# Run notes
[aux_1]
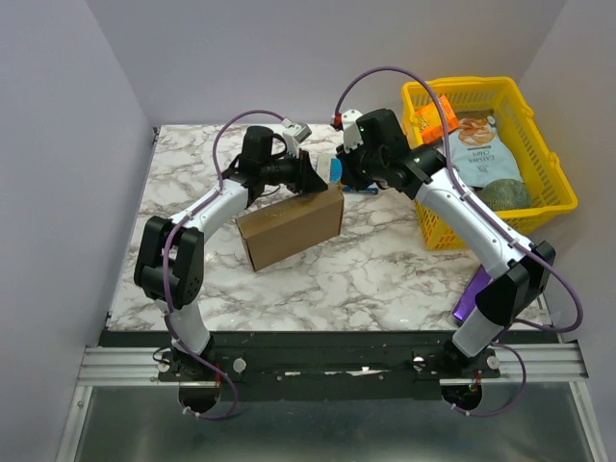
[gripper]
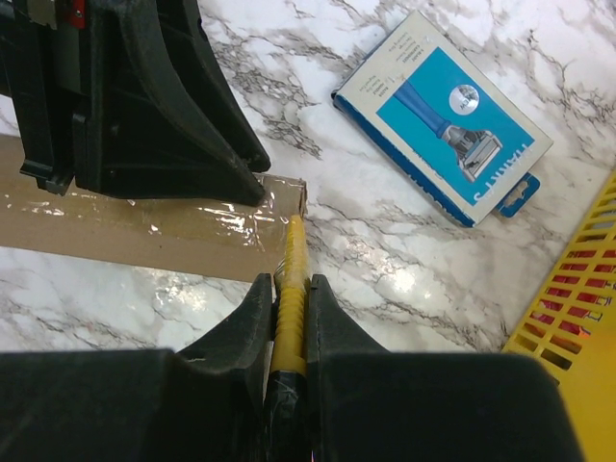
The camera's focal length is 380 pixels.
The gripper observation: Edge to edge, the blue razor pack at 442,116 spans 121 mm.
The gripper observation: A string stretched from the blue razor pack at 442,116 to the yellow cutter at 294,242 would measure 275 mm.
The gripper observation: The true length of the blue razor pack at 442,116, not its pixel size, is 213 mm.
